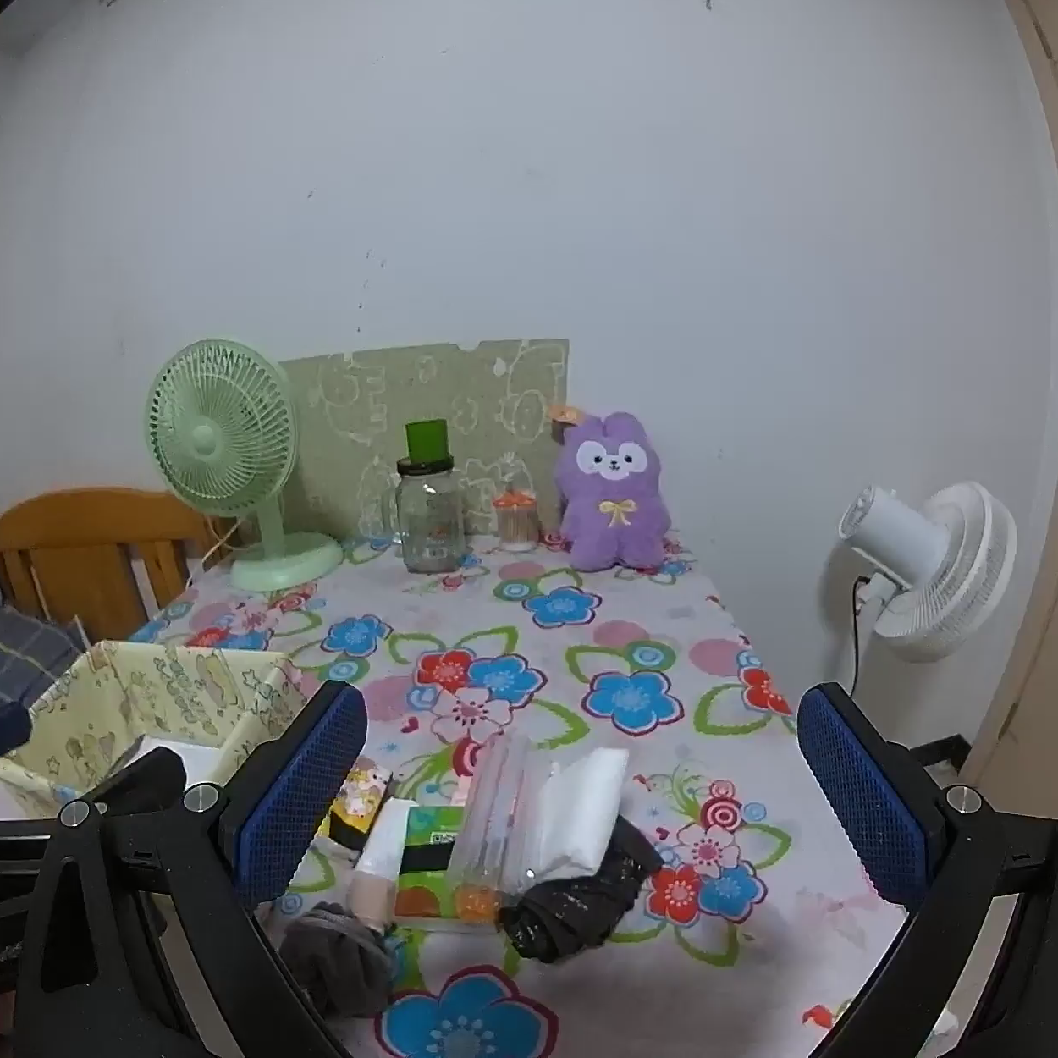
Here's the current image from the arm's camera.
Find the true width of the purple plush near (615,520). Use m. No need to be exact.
Edge to edge, the purple plush near (615,520) spans 0.12 m.
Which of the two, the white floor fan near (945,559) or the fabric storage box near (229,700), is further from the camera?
Ranking the white floor fan near (945,559) and the fabric storage box near (229,700) by depth, the farther comes out as the white floor fan.
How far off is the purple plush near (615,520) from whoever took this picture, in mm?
The purple plush near (615,520) sits 630 mm from the camera.
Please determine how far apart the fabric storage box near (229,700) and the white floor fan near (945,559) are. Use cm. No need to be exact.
Measured in 3D, the distance from the fabric storage box near (229,700) to the white floor fan near (945,559) is 83 cm.
